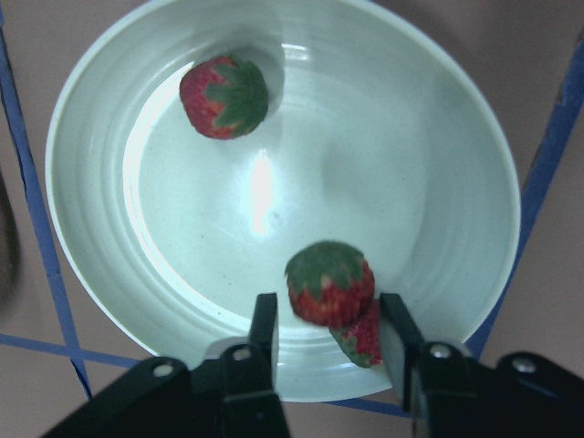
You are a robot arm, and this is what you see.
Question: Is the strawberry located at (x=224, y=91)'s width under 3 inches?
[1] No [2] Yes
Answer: 2

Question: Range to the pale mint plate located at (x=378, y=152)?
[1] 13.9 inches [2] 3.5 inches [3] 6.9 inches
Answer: 3

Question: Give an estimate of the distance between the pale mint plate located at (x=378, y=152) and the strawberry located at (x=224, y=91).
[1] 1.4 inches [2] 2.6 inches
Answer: 2

